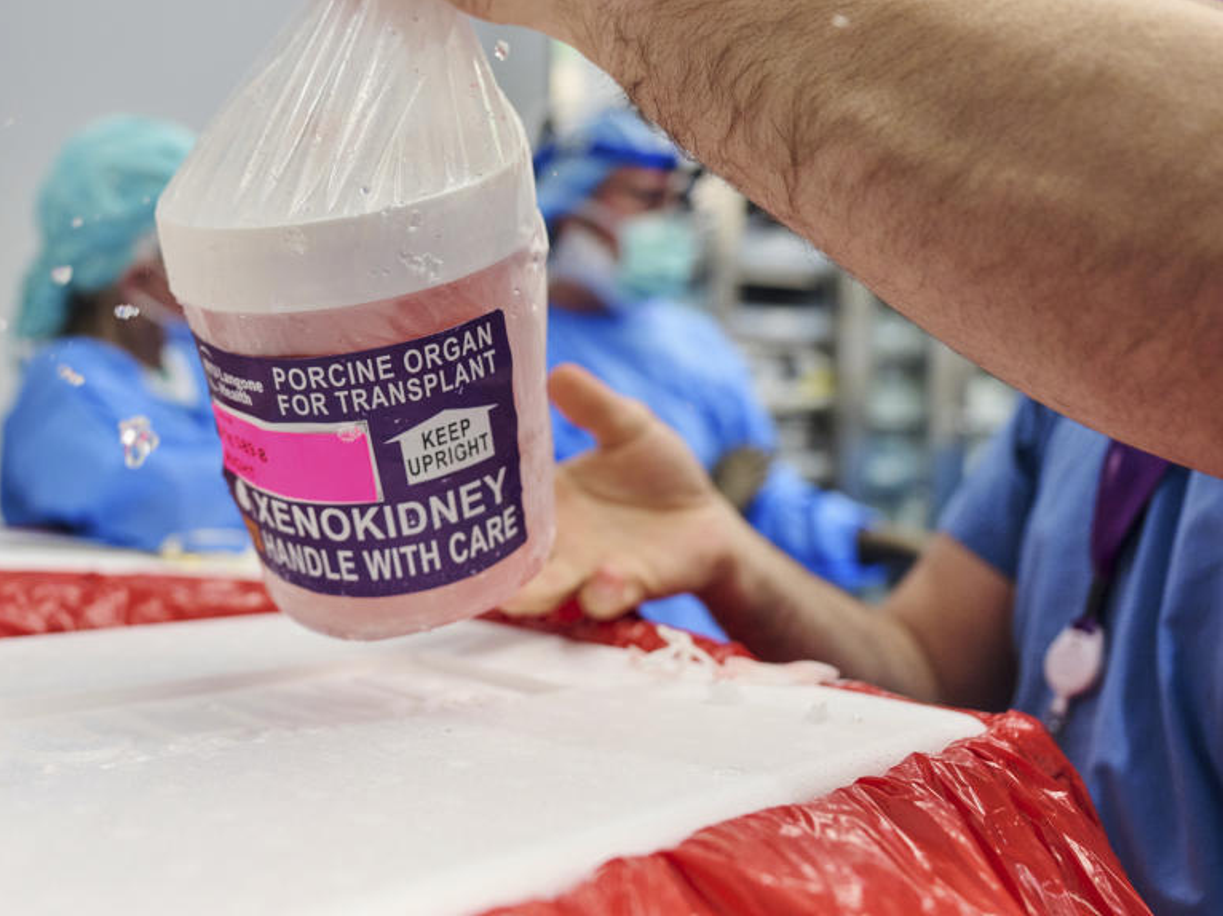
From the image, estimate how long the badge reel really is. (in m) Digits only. 0.06
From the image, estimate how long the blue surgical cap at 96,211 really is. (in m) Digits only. 0.27
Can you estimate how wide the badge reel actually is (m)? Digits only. 0.03
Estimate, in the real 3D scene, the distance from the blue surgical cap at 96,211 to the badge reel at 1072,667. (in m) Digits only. 1.12
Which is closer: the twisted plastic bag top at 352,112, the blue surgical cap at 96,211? twisted plastic bag top
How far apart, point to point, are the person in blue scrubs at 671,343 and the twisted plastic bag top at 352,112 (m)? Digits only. 1.49
